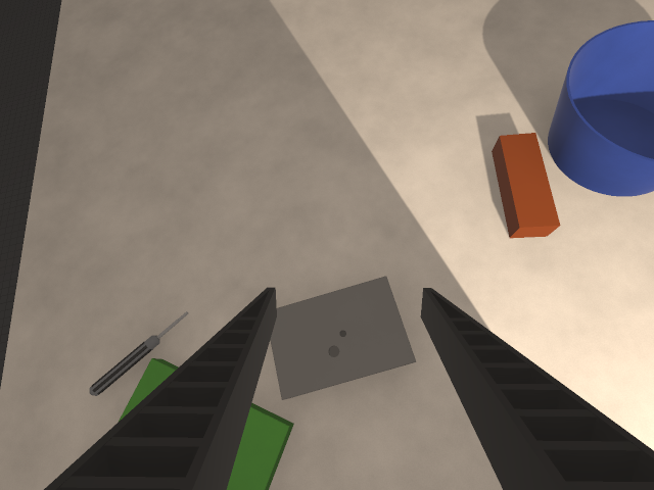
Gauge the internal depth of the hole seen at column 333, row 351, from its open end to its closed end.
around 5 mm
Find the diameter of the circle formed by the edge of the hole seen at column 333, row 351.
around 9 mm
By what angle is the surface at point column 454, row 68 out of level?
around 0 degrees
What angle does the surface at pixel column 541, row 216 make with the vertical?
around 90 degrees
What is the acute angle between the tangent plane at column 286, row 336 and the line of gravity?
around 90 degrees
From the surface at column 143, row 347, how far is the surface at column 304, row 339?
around 148 mm
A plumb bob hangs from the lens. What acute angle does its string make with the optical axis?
around 22 degrees
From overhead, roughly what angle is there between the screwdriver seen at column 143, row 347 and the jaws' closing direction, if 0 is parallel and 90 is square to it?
around 41 degrees
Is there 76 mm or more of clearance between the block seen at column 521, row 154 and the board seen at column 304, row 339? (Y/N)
Y
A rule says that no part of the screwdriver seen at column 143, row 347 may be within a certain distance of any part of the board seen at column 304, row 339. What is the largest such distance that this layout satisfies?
around 77 mm
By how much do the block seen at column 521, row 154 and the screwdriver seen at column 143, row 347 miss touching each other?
around 300 mm
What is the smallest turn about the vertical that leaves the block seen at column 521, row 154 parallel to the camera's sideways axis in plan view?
around 90 degrees
